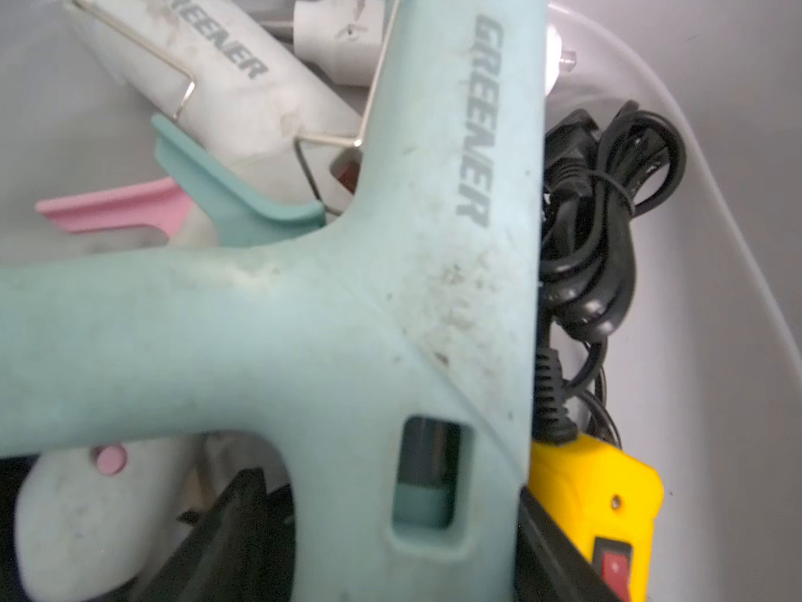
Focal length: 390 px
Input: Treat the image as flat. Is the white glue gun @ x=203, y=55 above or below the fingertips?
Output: The white glue gun @ x=203, y=55 appears above the fingertips in the image.
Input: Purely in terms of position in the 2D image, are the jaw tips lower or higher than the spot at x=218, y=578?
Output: The jaw tips are higher in the 2D image.
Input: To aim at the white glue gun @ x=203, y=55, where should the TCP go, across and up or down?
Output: Roughly 0.051 metres left and 0.087 metres up.
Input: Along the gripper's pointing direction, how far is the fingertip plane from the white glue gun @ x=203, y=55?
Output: About 0.068 metres.
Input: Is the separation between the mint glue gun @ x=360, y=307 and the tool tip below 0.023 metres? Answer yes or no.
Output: No
